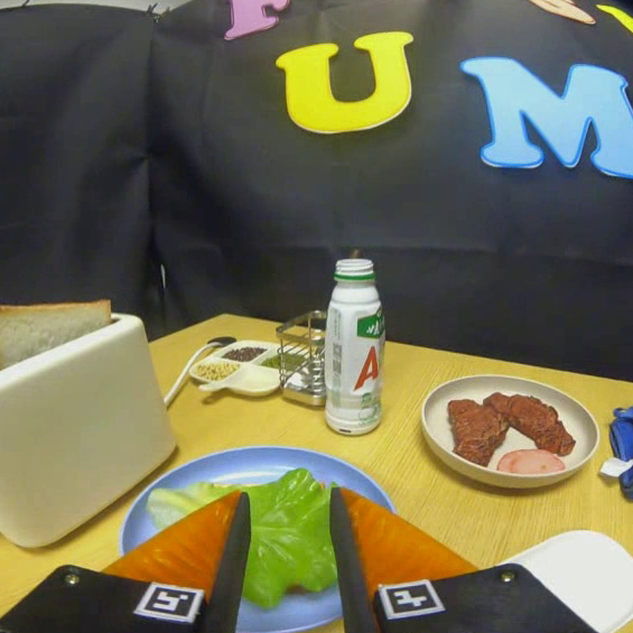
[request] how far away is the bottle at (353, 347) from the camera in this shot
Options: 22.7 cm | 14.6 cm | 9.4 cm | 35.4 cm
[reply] 35.4 cm
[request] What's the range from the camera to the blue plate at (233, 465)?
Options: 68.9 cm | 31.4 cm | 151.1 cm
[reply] 31.4 cm
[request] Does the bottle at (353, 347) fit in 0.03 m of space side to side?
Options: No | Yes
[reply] No
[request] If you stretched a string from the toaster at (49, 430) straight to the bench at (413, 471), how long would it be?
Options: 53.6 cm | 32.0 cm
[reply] 32.0 cm
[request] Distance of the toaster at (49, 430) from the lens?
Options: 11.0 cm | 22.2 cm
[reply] 22.2 cm
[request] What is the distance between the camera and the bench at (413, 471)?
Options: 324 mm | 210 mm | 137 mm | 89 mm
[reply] 324 mm
